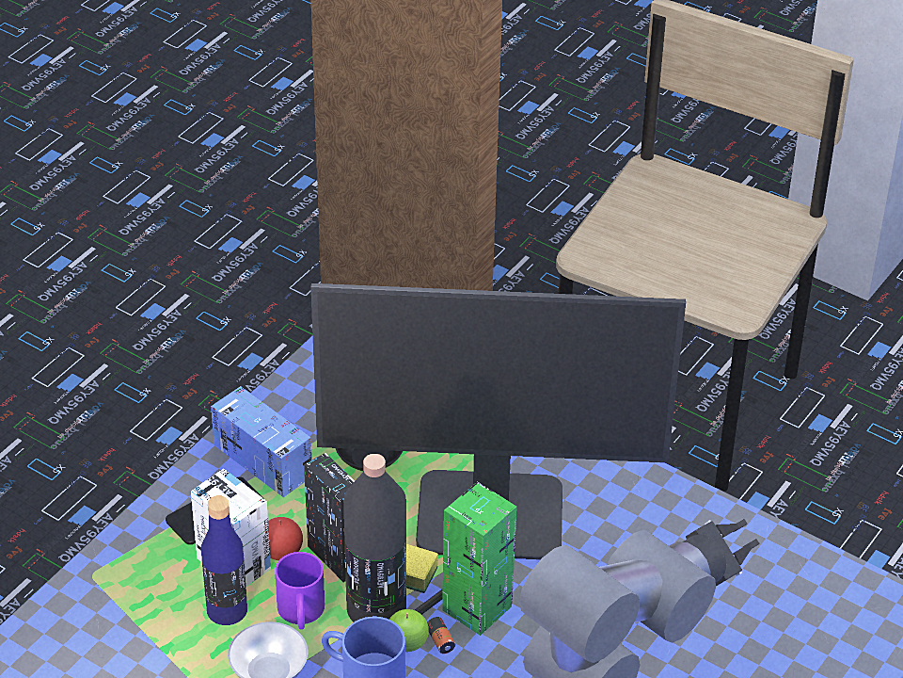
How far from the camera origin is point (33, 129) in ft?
18.418

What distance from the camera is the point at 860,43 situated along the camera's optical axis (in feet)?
15.719

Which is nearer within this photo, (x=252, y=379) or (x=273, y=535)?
(x=273, y=535)

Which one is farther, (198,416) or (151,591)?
(198,416)

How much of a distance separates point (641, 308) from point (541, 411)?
0.248 metres

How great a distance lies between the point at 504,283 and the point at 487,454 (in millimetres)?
1825

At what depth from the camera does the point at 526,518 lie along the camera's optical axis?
3.513m

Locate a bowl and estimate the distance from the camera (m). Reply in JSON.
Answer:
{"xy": [268, 652], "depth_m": 3.326}

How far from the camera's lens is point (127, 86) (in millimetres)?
5744

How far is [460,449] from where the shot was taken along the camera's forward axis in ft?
11.239

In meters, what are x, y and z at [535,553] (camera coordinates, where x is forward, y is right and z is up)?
(3.463, 0.126, -0.321)

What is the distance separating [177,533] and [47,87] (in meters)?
2.499

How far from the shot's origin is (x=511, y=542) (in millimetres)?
3293

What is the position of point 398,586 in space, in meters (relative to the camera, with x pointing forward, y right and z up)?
(3.318, -0.076, -0.355)

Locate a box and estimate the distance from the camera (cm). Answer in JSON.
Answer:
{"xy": [261, 441], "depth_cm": 351.6}

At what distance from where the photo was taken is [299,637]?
330.5 cm

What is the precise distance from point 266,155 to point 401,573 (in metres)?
2.405

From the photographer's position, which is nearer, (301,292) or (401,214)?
(401,214)

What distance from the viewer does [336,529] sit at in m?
3.364
